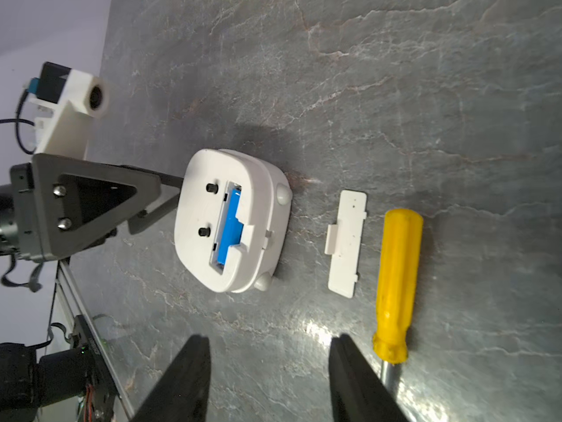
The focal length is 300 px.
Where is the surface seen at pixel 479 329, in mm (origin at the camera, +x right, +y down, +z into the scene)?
(86, 47, 138)

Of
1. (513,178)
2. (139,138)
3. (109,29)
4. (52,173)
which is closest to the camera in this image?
(513,178)

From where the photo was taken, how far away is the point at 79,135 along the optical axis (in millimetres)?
226

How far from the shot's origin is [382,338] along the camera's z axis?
152mm

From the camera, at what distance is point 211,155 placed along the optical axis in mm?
210

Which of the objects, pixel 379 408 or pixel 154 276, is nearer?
pixel 379 408

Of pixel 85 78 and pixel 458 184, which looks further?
pixel 85 78

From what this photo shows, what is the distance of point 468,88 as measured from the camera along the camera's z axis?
14.1 centimetres

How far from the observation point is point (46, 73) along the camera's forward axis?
0.216 meters

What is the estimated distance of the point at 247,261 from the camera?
7.55 inches

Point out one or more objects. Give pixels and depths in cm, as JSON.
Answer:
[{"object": "battery", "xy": [229, 226], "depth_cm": 19.6}, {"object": "alarm", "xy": [260, 202], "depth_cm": 18.9}]

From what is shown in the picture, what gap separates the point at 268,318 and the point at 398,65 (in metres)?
0.176

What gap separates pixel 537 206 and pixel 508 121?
0.035 metres

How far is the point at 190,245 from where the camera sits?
22.4cm

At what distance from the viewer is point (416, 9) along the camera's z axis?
157mm

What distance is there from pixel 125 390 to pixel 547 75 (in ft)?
1.585

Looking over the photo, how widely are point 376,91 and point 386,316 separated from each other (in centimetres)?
11.4

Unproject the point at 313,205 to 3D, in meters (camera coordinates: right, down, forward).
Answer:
(0.021, -0.004, 0.199)
